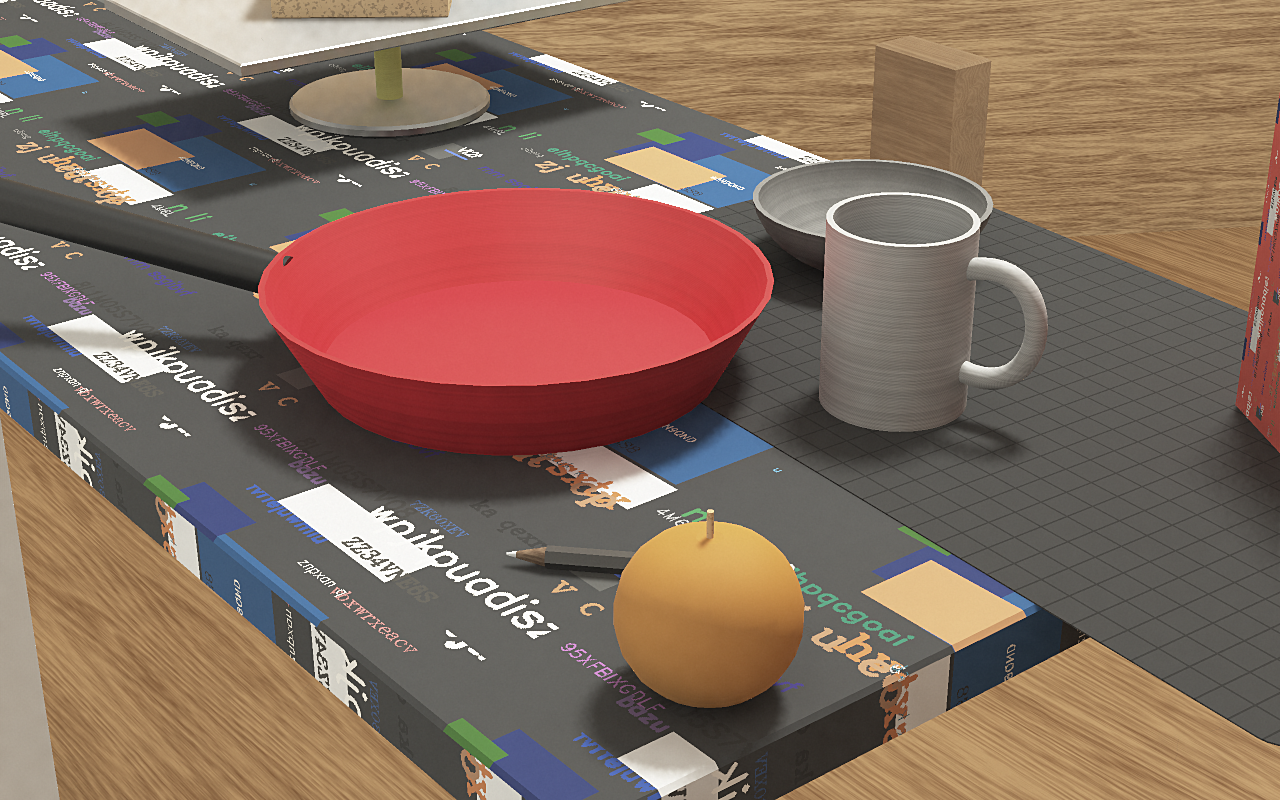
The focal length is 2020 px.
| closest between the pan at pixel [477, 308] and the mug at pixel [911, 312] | mug |
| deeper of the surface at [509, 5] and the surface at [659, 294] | surface at [509, 5] |
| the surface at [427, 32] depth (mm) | 1214 |
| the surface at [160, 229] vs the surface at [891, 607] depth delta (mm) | 206 |
